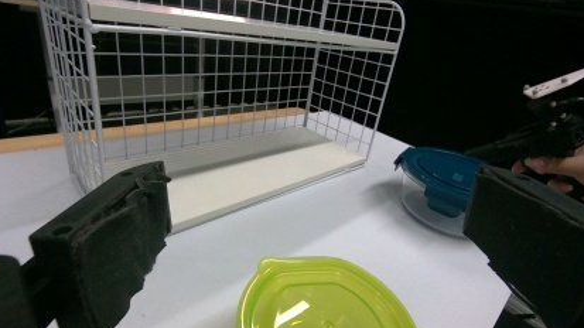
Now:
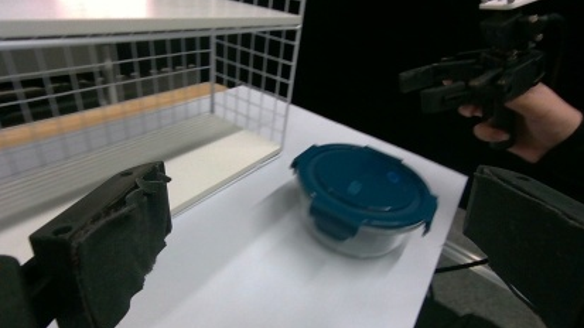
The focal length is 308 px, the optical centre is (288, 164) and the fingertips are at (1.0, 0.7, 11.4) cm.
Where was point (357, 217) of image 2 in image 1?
[465, 195]
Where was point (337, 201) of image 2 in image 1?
[445, 184]
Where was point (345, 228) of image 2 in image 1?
[456, 203]
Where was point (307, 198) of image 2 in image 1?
[418, 181]
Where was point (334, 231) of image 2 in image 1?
[444, 208]
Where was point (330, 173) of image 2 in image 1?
[433, 165]
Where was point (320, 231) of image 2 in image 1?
[429, 210]
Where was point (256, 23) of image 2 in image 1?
[359, 43]
